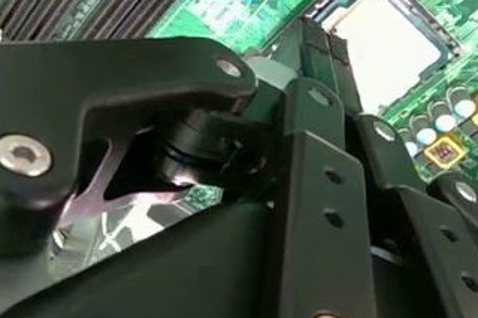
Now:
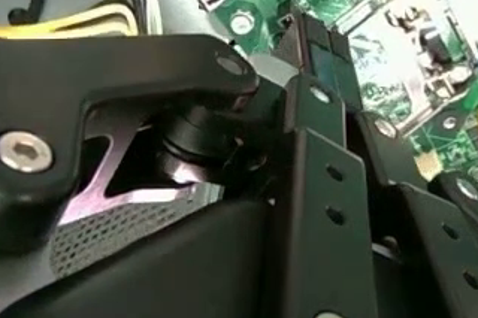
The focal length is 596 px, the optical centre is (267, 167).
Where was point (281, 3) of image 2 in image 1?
hidden
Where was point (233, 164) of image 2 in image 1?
moved
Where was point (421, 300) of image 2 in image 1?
on the gripper
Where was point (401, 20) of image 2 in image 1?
hidden
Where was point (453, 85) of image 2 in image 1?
hidden
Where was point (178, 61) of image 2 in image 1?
on the gripper
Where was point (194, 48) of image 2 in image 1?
on the gripper
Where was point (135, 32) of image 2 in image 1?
out of view
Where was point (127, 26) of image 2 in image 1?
out of view
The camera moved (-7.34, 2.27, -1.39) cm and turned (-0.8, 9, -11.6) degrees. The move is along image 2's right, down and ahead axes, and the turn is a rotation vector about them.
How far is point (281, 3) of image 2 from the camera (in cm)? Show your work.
Match in image 1: hidden, so can't triangulate
Depth by eye ≈ 19.8 cm
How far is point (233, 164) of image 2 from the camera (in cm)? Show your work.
Match in image 1: it moved, so can't triangulate
Depth by eye ≈ 11.8 cm
